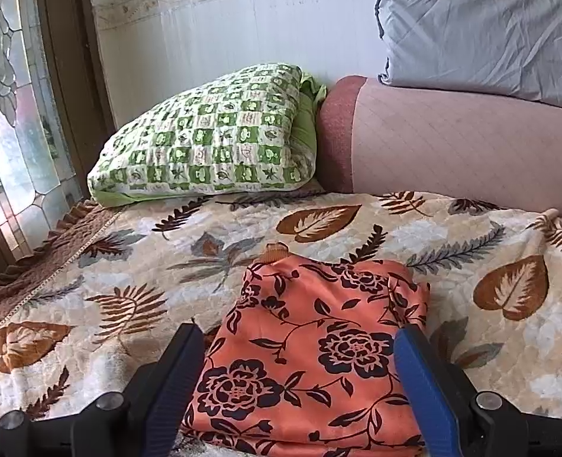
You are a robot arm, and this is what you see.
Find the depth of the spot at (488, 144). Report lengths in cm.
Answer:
66.9 centimetres.
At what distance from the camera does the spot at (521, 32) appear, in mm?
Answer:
627 millimetres.
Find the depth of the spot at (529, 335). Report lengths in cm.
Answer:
38.5 centimetres.
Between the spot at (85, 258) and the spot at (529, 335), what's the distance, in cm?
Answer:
76.7 centimetres.
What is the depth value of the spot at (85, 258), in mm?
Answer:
646 millimetres.
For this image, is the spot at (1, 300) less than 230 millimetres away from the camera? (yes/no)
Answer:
No.
